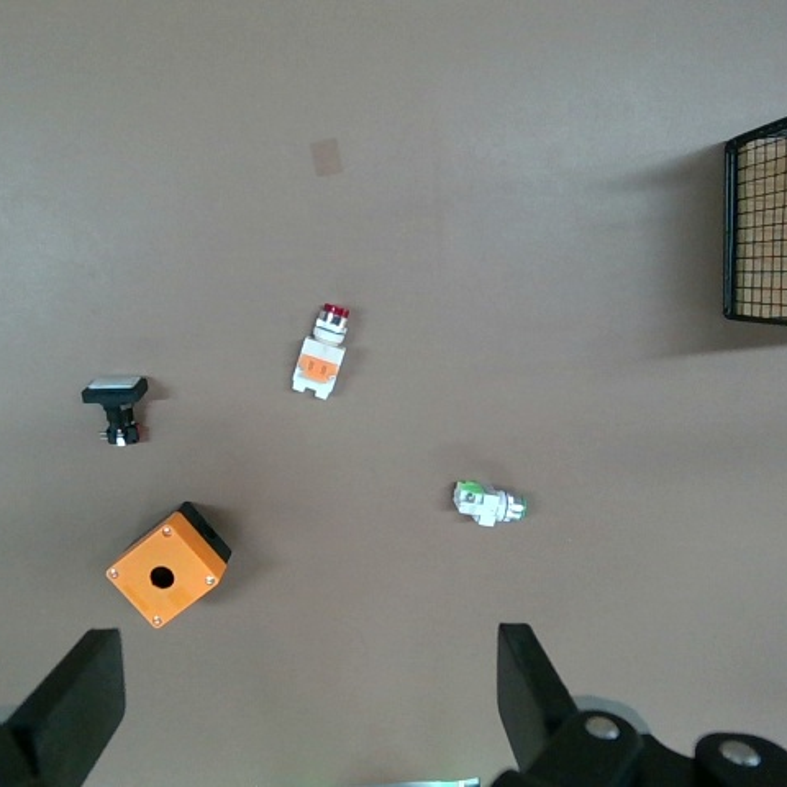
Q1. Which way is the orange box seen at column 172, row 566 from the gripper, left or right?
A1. Left

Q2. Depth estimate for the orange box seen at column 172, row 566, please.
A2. About 56.1 cm

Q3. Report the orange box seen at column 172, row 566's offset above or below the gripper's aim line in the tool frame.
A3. Down: 11.9 cm

